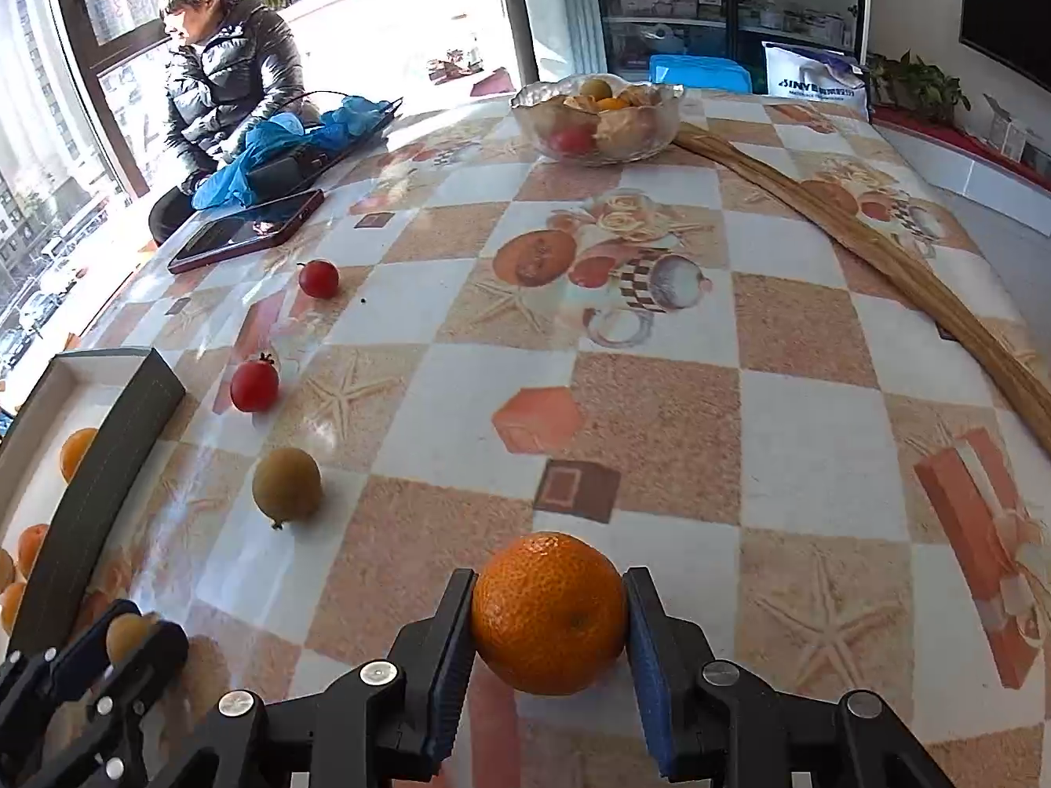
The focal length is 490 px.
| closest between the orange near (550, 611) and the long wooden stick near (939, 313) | orange |
